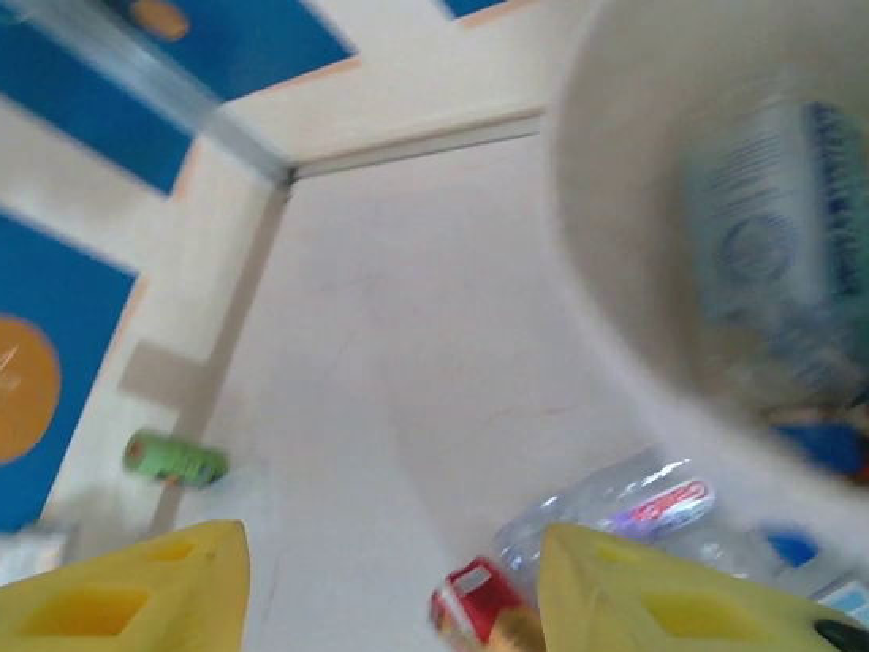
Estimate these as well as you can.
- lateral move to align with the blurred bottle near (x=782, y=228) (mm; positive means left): -146
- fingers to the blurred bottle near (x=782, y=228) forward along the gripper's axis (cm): 15.6
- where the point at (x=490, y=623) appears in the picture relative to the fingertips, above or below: below
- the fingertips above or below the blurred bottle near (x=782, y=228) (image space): below
